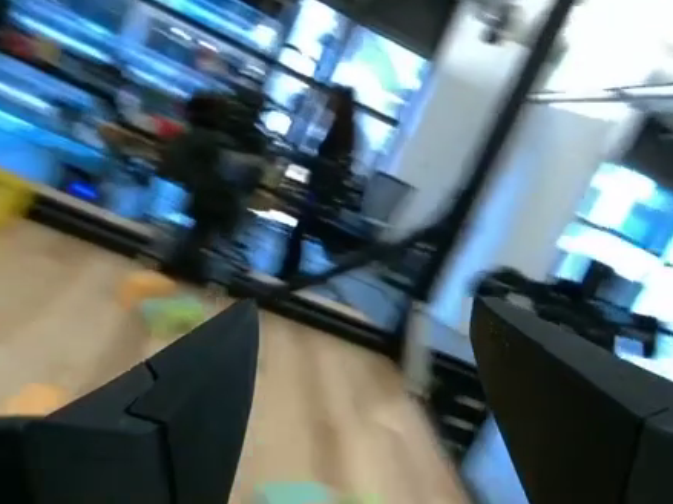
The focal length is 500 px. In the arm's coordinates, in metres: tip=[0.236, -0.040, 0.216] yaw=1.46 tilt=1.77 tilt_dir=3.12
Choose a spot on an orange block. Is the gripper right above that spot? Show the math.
Orange block: at (40, 399)
Going straight down, the gripper lands: below the picture
Offset right in the picture ≈ -0.131 m
Offset up in the picture ≈ 0.215 m
Picture right, in the arm's axes = (cos(yaw), sin(yaw)) = (cos(1.46), sin(1.46)) = (0.111, 0.994)
Picture up, in the arm's axes = (-sin(yaw), cos(yaw)) = (-0.994, 0.111)
Move = offset right × picture right + offset up × picture up = -0.131 × (0.111, 0.994) + 0.215 × (-0.994, 0.111) = (-0.228, -0.106) m
Goal = tip + move = (0.236, -0.040) + (-0.228, -0.106) = (0.008, -0.146) m
Distance to move = √((-0.228)² + (-0.106)²) = 0.251 m
Lined up (within 0.02 m)? 0.251 ≥ 0.02, so no
